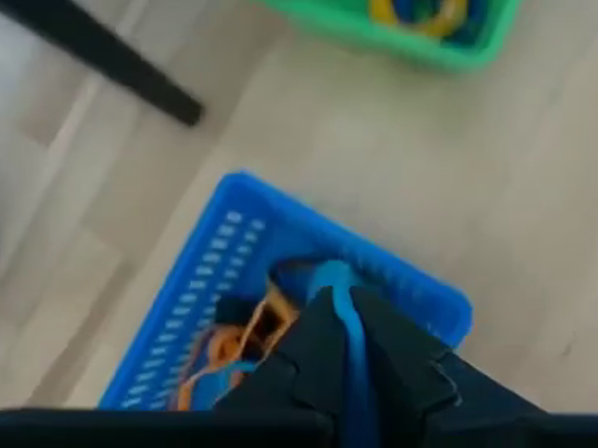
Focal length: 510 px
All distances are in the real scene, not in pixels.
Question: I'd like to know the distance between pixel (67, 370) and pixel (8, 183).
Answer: about 11.9 cm

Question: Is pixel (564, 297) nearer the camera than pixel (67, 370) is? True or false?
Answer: true

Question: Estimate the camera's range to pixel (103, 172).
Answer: about 29.1 cm

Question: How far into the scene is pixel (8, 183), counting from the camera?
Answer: about 30.6 cm

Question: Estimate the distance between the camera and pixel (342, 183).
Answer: about 25.8 cm

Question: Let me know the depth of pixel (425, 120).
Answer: about 25.0 cm

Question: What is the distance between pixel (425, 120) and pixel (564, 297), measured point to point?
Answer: about 10.5 cm

